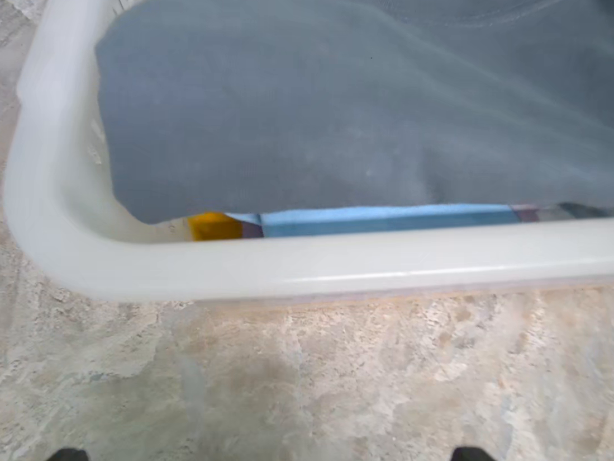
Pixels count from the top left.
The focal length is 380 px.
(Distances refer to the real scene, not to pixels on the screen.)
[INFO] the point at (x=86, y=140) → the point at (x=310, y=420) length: 133 mm
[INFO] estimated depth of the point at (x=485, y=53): 181 mm
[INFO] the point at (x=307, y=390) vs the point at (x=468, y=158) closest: the point at (x=468, y=158)
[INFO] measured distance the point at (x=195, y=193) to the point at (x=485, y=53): 145 mm
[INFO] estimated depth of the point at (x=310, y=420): 159 mm
